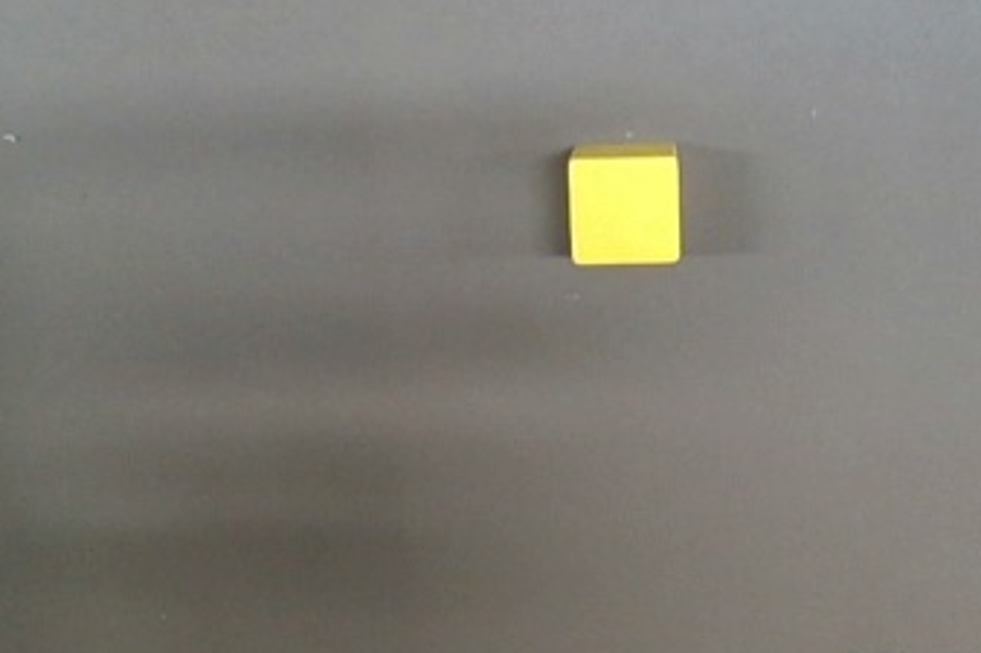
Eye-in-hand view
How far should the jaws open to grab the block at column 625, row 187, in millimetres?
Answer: 49mm
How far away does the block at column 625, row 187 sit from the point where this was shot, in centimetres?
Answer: 51.5cm
